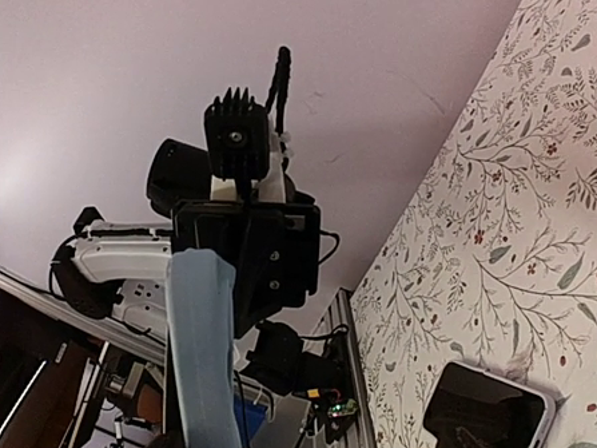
closer to camera (the spot at pixel [441, 389] vs the spot at pixel [395, 189]) = The spot at pixel [441, 389].
more remote of the spot at pixel [293, 290] and the spot at pixel [331, 244] = The spot at pixel [331, 244].
further back: the spot at pixel [187, 348] or the spot at pixel [428, 79] = The spot at pixel [428, 79].
the spot at pixel [327, 205] distance from lens = 78.0 cm.
